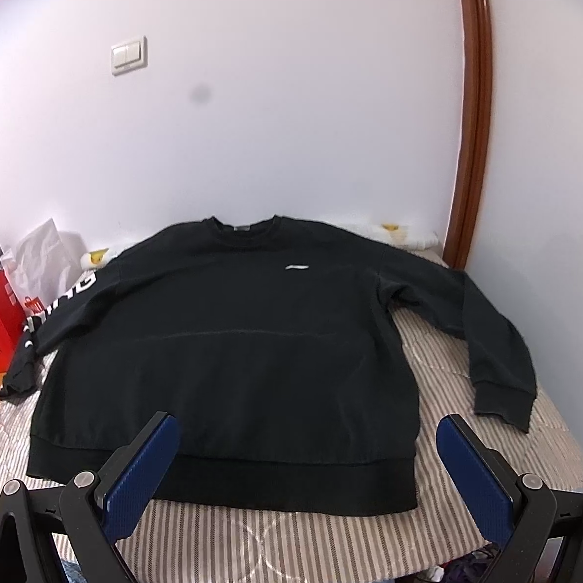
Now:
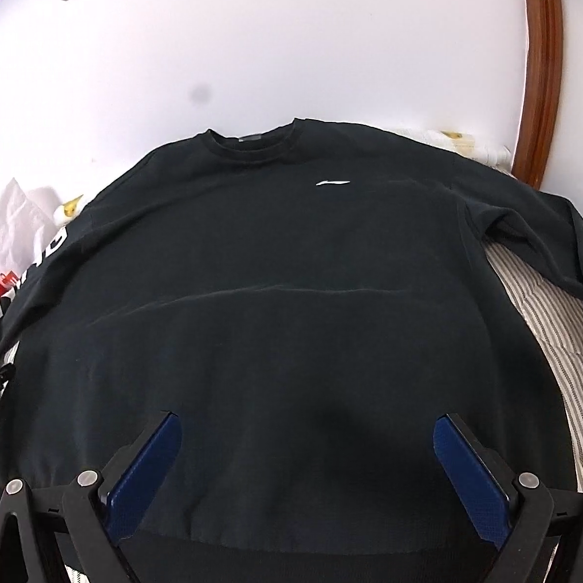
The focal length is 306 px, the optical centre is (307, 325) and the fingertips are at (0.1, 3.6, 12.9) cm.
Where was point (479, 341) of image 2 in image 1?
[372, 367]
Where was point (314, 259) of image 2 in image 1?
[278, 315]
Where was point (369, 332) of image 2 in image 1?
[305, 356]
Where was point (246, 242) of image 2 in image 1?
[235, 302]
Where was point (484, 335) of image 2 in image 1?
[376, 363]
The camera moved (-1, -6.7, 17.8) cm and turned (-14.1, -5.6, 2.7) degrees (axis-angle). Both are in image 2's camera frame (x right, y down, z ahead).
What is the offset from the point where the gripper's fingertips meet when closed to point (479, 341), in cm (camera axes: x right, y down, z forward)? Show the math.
Same point in image 1: (372, 367)
Lens distortion: too large to triangulate
Depth by eye ≈ 20.4 cm
Right of the camera ≈ 13.0 cm
Down from the camera ≈ 1.2 cm
From the fingertips = (right, down, depth) − fingertips = (13.0, 1.2, 20.4) − (0.1, 3.6, 12.9) = (12.9, -2.4, 7.5) cm
Would the fingertips close on that exact spot? no
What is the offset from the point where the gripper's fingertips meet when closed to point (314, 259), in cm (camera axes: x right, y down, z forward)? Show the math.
Same point in image 1: (278, 315)
Lens distortion: too large to triangulate
Depth by eye ≈ 28.9 cm
Right of the camera = (x − centre x) × depth ÷ focal length = (314 − 307) × 28.9 ÷ 306 = 0.7 cm
Down from the camera = (y − centre y) × depth ÷ focal length = (259 − 325) × 28.9 ÷ 306 = -6.2 cm
From the fingertips = (right, down, depth) − fingertips = (0.7, -6.2, 28.9) − (0.1, 3.6, 12.9) = (0.6, -9.8, 16.0) cm
Would the fingertips close on that exact spot? no
